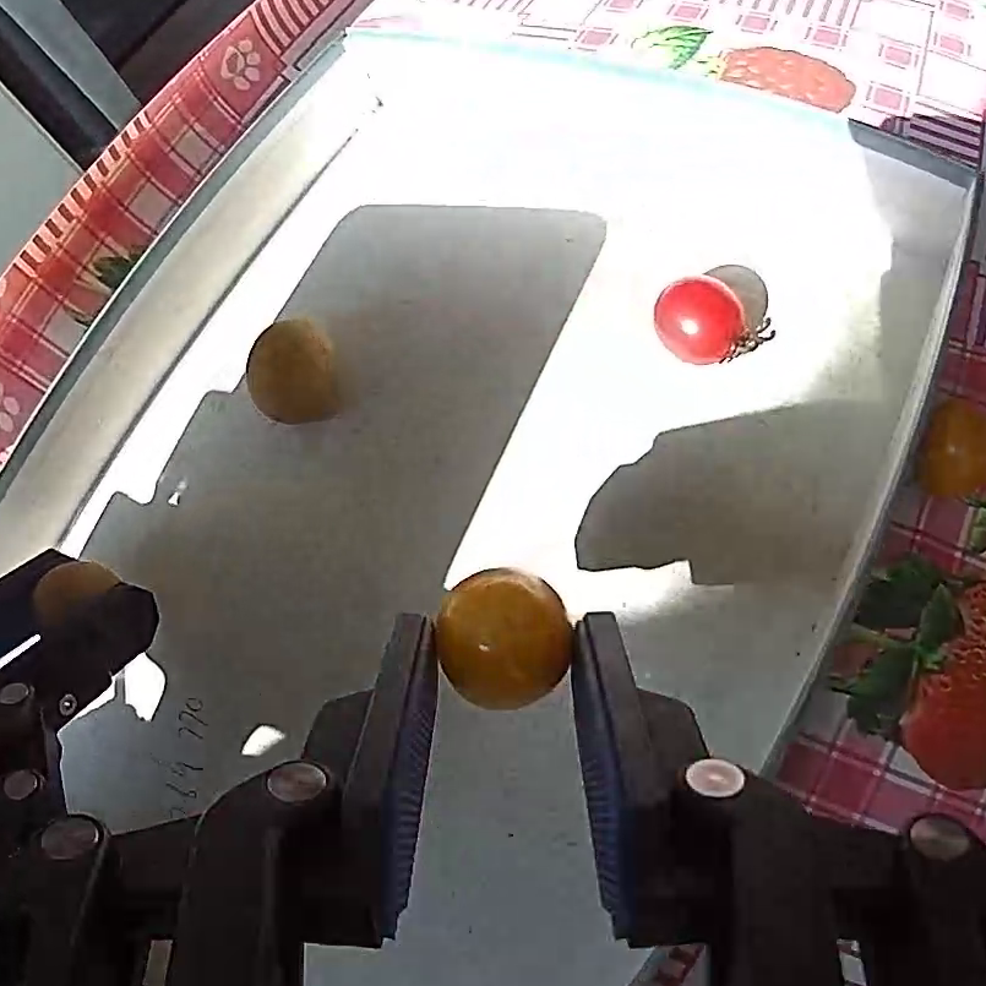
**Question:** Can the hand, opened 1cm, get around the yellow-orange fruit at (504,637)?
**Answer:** No.

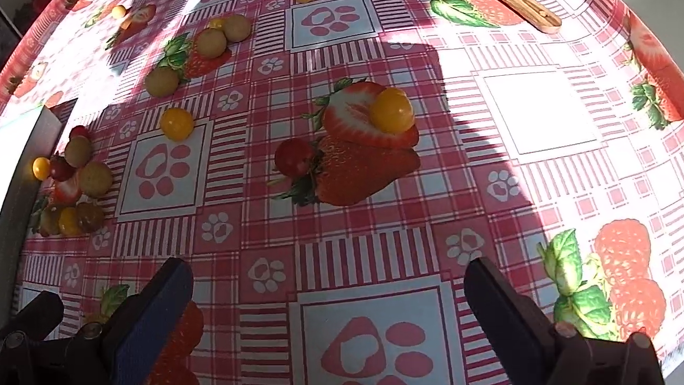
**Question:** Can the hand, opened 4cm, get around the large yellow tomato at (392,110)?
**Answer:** Yes.

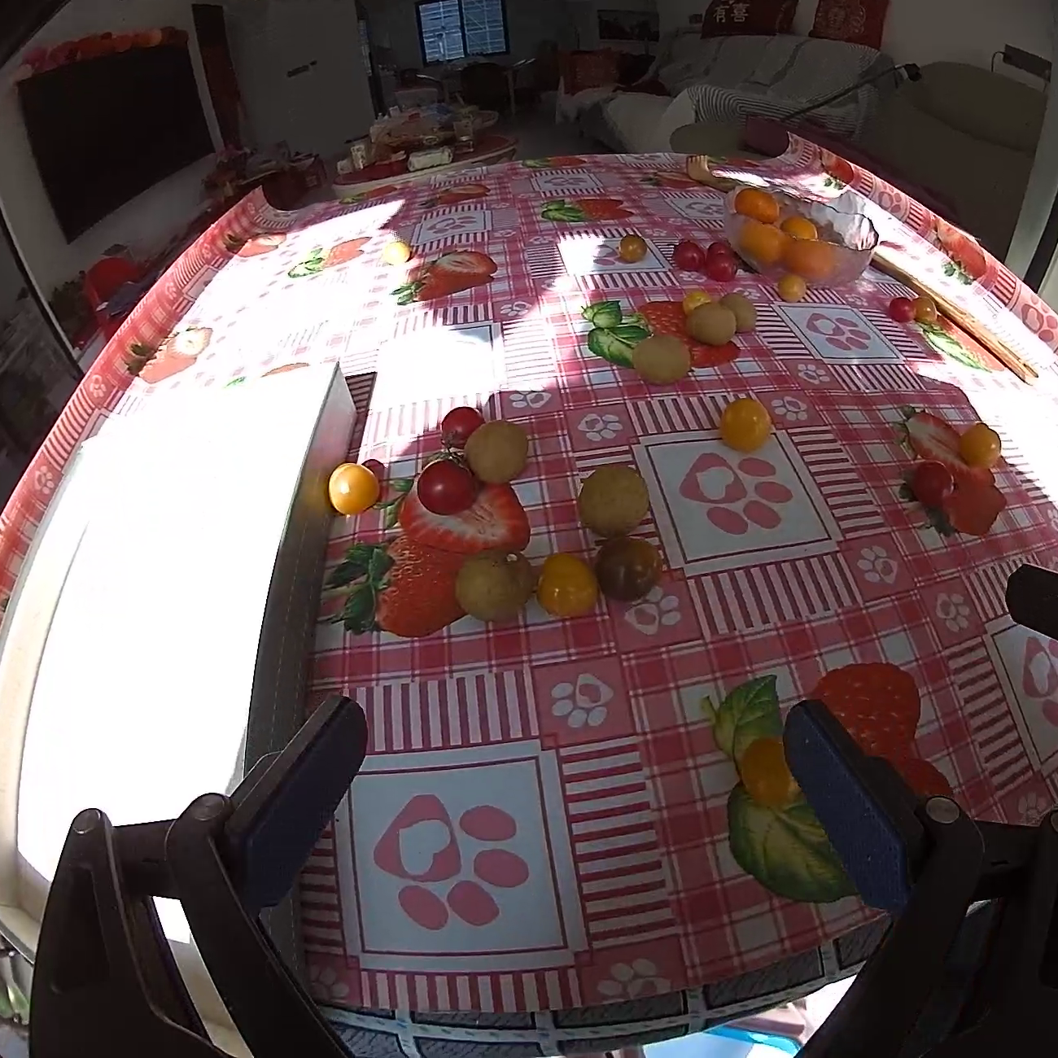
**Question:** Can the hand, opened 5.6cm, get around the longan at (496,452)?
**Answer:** Yes.

